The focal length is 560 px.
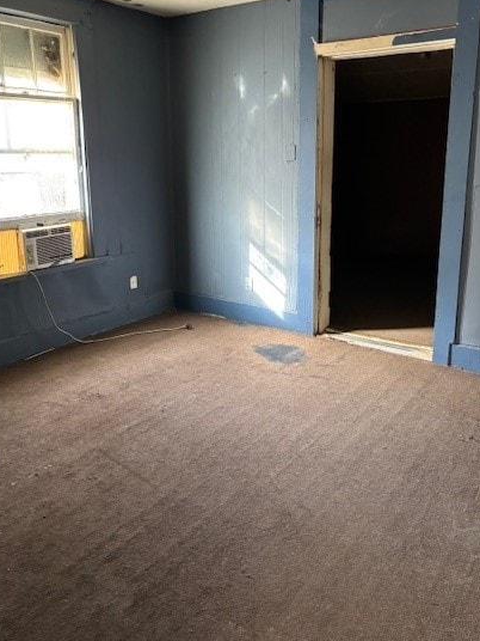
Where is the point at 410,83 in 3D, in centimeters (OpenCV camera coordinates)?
(190, -264, 606)

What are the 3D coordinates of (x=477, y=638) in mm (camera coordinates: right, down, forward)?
(722, 963, 1719)

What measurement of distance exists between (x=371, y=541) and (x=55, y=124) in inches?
134

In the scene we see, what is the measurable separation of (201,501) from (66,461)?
740mm

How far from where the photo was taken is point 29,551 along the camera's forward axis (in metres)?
2.11

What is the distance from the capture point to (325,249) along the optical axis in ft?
14.1

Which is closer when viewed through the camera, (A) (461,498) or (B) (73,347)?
(A) (461,498)

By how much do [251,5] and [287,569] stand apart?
385 cm

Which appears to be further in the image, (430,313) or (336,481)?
(430,313)

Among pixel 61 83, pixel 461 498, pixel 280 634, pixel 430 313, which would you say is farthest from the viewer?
pixel 430 313

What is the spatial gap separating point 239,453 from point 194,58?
11.0 ft

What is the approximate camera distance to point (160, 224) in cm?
492

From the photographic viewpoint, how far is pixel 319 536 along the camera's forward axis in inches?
85.1

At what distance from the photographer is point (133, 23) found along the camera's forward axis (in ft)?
14.2

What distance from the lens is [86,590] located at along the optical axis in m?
1.94

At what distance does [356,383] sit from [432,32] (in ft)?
7.33

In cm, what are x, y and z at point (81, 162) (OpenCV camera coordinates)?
(-118, -119, 416)

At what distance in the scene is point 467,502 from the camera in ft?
7.66

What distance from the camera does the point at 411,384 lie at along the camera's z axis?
11.4 ft

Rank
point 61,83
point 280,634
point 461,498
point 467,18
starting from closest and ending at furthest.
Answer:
point 280,634 → point 461,498 → point 467,18 → point 61,83

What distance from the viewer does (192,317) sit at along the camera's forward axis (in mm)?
4943

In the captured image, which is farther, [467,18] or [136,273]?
[136,273]

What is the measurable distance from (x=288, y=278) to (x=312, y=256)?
30cm
